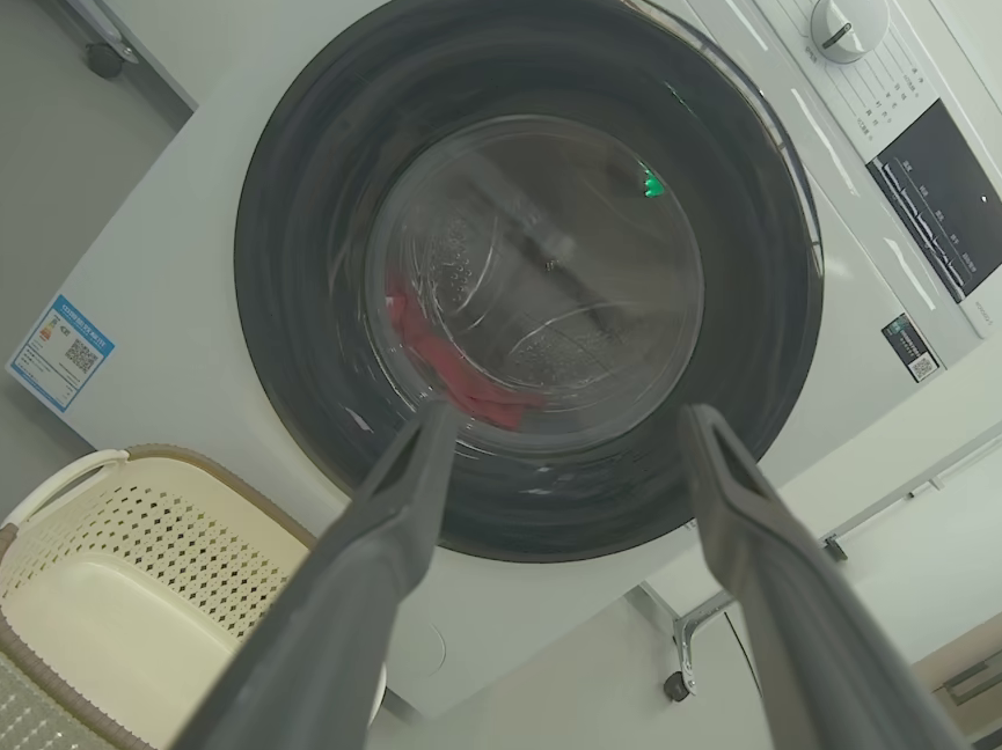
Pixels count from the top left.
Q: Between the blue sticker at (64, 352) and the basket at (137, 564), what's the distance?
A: Roughly 18.9 centimetres
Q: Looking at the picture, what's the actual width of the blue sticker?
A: Roughly 6.0 centimetres
